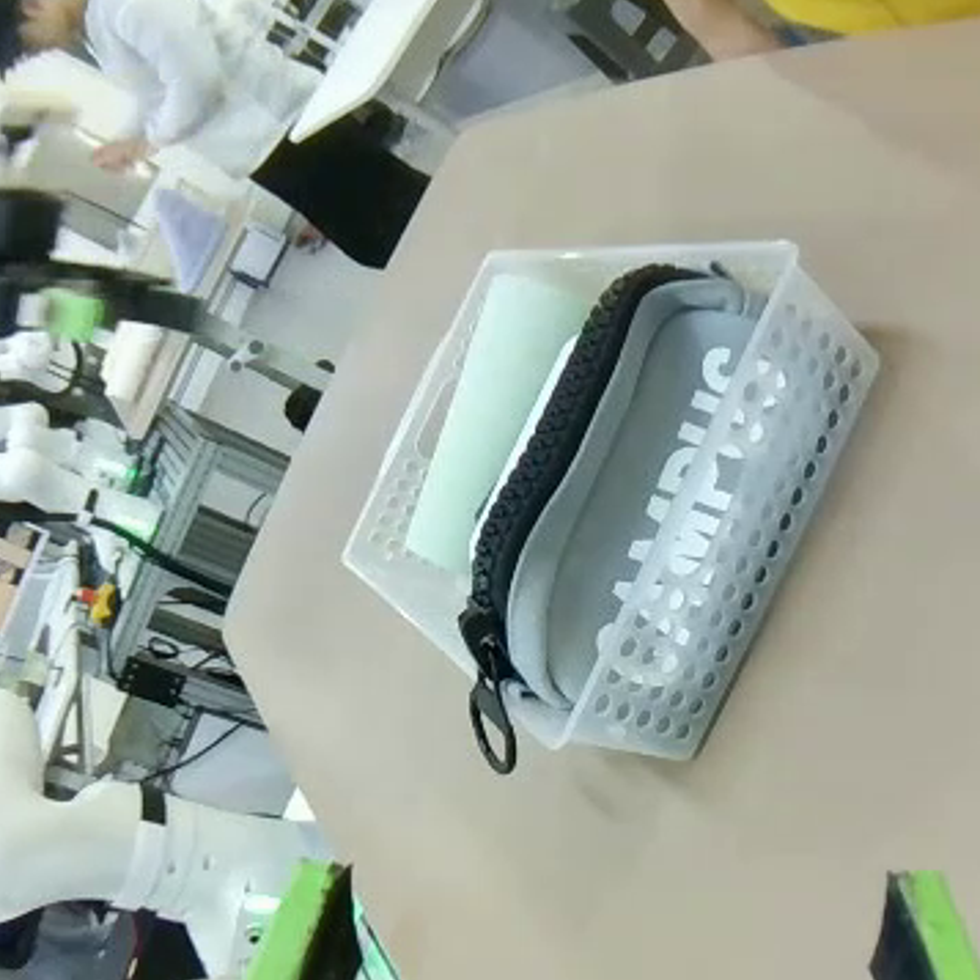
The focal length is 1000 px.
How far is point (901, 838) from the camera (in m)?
0.317
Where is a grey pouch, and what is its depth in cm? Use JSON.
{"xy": [564, 522], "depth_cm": 39.0}
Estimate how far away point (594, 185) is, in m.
0.679
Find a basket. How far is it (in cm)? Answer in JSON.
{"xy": [723, 536], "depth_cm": 37.9}
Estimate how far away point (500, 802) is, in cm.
50.9
